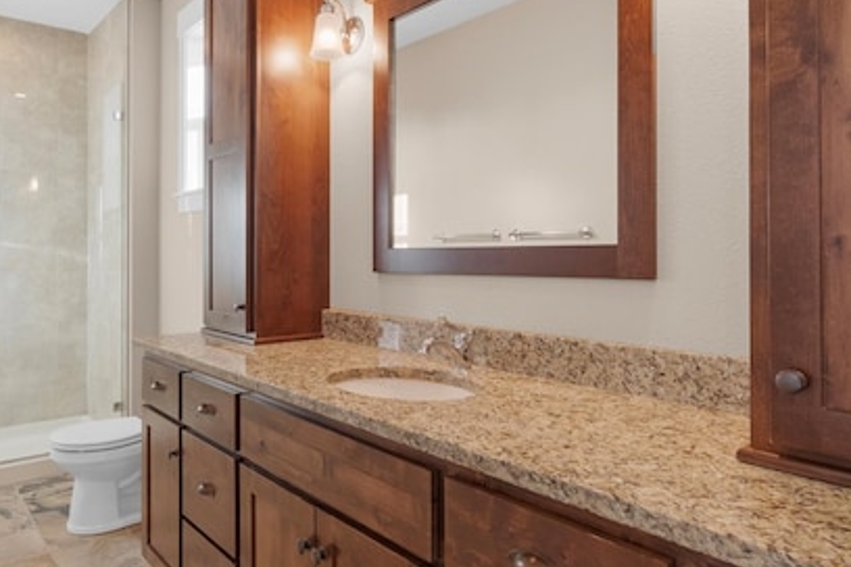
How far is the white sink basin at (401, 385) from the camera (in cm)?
163.0
